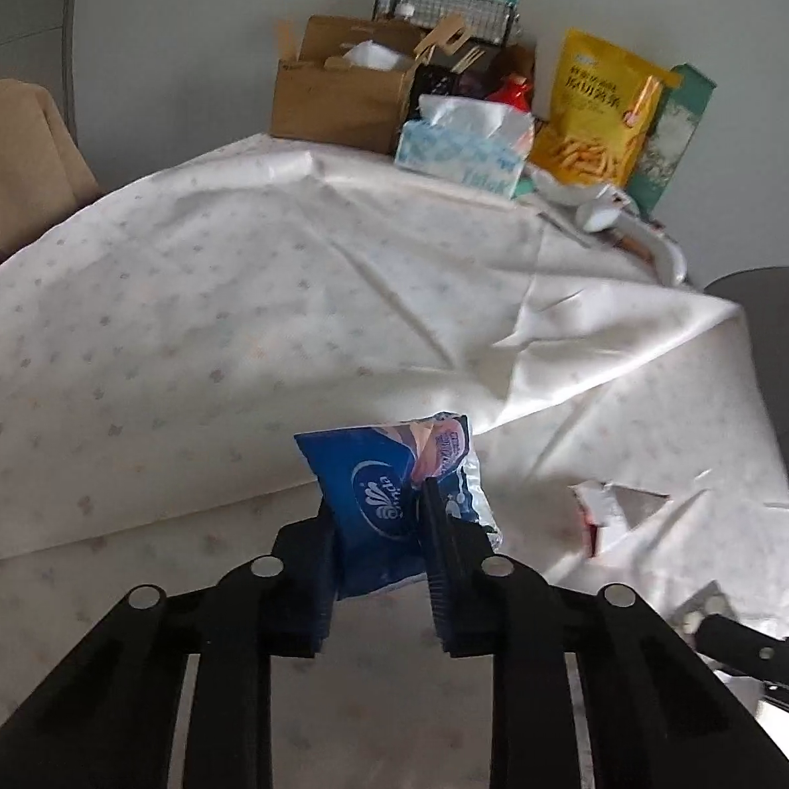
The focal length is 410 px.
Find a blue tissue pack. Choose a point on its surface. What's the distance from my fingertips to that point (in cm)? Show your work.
Where the fingertips would meet: pixel (378, 494), depth: about 13.1 cm
Blue tissue pack: pixel (369, 473), depth: about 11.5 cm
Forward = object depth - fingertip depth = 11.5 - 13.1 = -1.6 cm
Right of the fingertips: about -0.2 cm
Down from the fingertips: about -1.1 cm
Distance = sqrt(forward^2 + right^2 + down^2) = sqrt((-1.6)^2 + (-0.2)^2 + (-1.1)^2) = 2.0 cm
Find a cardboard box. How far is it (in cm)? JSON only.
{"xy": [321, 101], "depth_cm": 40.9}
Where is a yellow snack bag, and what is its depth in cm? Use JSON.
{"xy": [605, 89], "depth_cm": 46.4}
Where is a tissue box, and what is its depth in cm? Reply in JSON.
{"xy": [446, 152], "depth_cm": 39.4}
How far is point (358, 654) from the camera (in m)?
0.124
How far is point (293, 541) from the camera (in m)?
0.090
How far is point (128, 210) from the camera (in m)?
0.281
